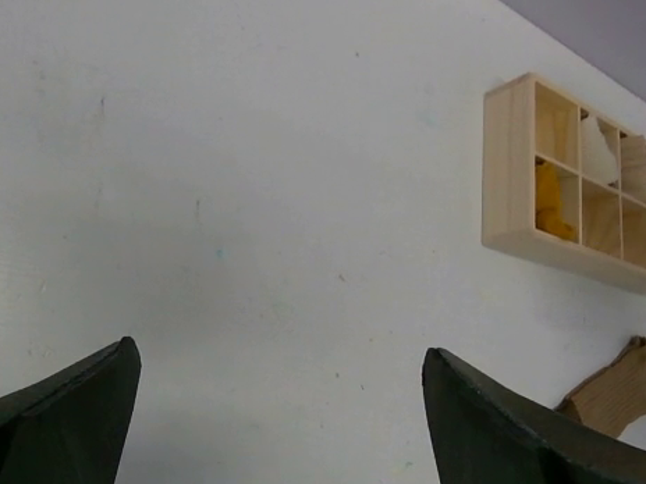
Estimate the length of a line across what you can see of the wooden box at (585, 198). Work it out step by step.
Real size ≈ 16.7 cm
Edges: (564, 268), (609, 119)
Size in pixels = √((609 − 564)² + (268 − 119)²) = 156 px
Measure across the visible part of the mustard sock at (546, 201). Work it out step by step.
Real size ≈ 6.9 cm
Edges: (536, 168), (558, 237)
Size in pixels = √((558 − 536)² + (237 − 168)²) = 72 px
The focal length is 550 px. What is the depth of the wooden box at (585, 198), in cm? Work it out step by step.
Depth = focal length × real size / size in pixels = 550 × 16.7 / 156 = 58.9 cm
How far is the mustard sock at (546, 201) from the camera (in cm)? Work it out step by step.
Depth = focal length × real size / size in pixels = 550 × 6.9 / 72 = 52.7 cm
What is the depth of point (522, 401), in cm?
10.4
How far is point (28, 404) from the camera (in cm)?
9.8
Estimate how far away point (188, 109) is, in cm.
37.1
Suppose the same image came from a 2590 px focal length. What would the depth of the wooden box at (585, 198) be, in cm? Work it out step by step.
Depth = focal length × real size / size in pixels = 2590 × 16.7 / 156 = 277.3 cm
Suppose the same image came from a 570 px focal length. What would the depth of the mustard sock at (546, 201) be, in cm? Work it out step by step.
Depth = focal length × real size / size in pixels = 570 × 6.9 / 72 = 54.6 cm
